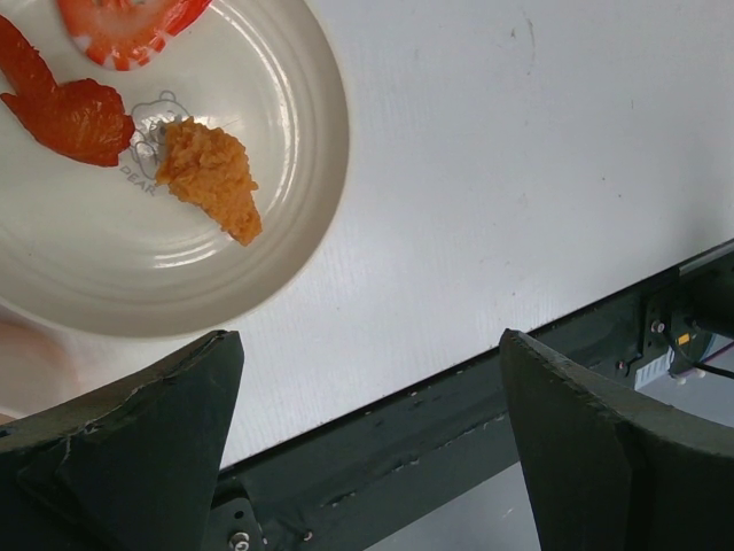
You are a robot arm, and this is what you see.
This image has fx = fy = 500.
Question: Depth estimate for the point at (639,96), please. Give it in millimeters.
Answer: 402 millimeters.

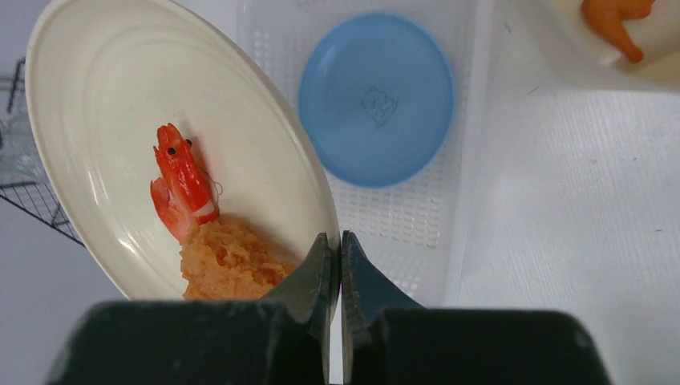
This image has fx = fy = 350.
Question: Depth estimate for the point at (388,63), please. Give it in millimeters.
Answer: 403 millimeters.

